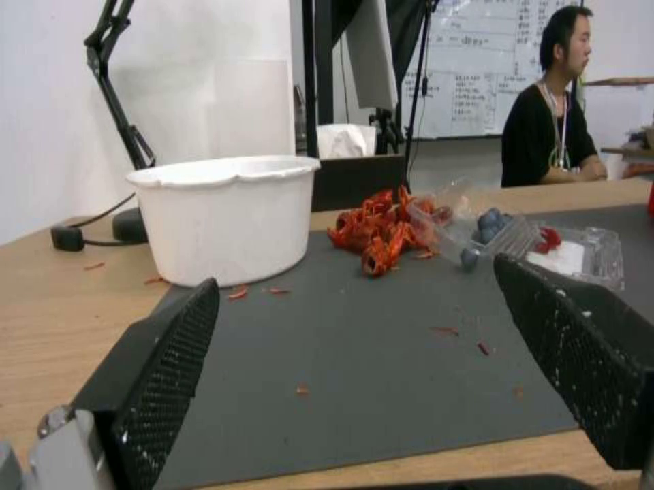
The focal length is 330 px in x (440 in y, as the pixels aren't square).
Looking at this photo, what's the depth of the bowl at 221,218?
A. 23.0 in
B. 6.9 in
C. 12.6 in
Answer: C
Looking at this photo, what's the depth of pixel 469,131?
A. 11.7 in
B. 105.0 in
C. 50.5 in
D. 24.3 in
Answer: B
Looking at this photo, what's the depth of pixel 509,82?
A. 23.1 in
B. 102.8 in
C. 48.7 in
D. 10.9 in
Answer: B
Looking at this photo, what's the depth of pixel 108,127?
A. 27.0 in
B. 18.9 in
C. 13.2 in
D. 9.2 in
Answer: A
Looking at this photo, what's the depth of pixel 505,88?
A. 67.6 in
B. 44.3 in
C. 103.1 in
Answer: C
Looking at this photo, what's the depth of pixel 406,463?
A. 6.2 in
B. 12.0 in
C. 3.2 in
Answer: A
